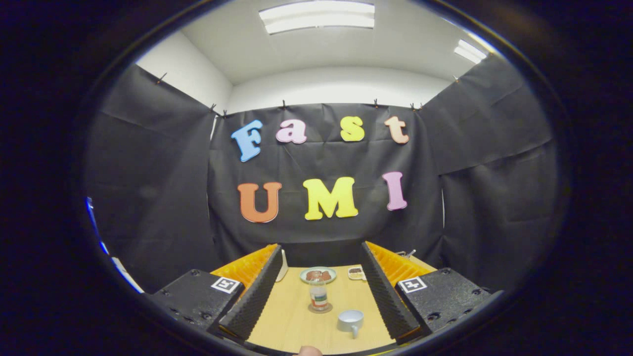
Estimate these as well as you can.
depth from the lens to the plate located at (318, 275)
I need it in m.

0.750 m

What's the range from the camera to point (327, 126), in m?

1.190 m

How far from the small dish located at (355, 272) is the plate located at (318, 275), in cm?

20.9 cm

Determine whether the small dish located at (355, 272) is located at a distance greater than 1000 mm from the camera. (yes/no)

no

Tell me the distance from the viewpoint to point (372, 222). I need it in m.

1.009 m

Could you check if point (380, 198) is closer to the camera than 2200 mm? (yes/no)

yes

